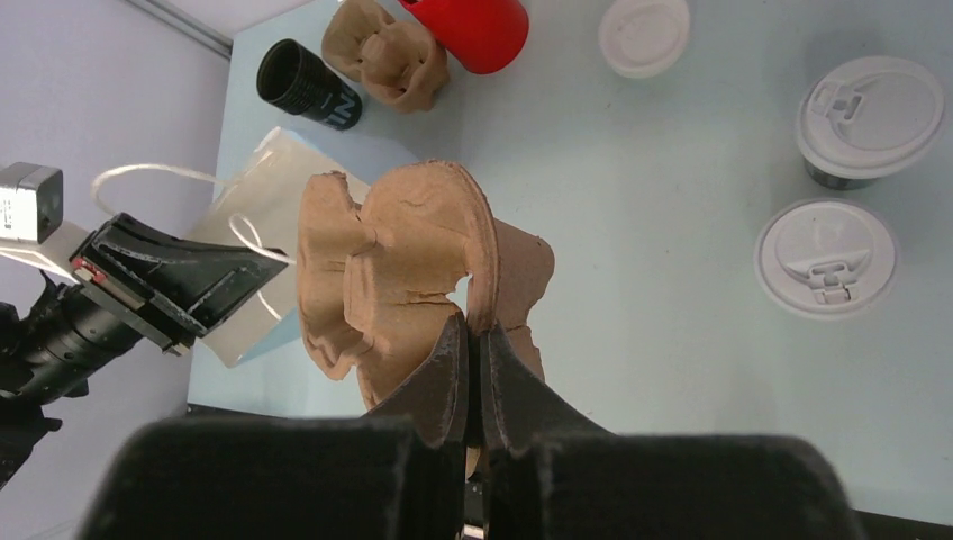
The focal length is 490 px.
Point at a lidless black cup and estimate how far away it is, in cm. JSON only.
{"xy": [299, 84], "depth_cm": 62.0}
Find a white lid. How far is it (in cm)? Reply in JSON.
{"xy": [871, 113], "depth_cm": 34.2}
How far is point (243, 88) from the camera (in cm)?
89.9
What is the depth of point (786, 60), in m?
0.47
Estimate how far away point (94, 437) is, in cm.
76.7
